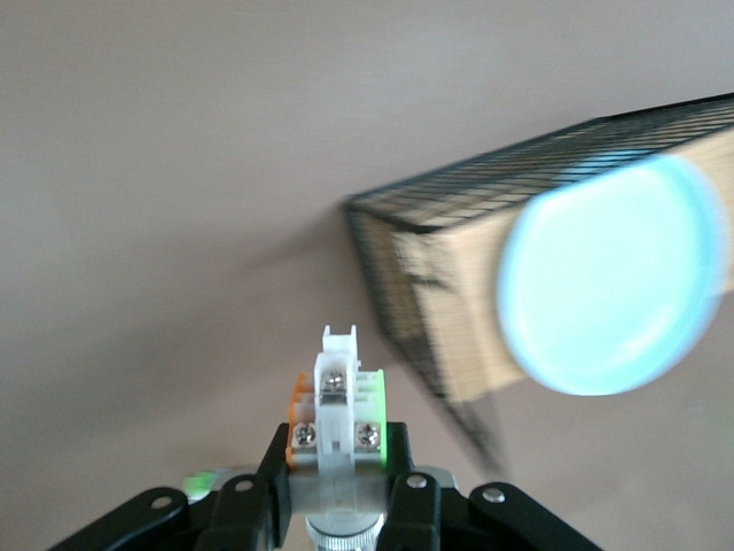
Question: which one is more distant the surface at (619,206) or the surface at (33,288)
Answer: The surface at (33,288).

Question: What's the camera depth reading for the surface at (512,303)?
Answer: About 31.1 centimetres.

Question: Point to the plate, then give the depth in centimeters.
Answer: (607,281), 32.6 centimetres

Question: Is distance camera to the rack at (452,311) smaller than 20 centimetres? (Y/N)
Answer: N.

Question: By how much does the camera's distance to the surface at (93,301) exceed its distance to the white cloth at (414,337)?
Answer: Not in view.

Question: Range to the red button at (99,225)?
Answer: Not in this picture.

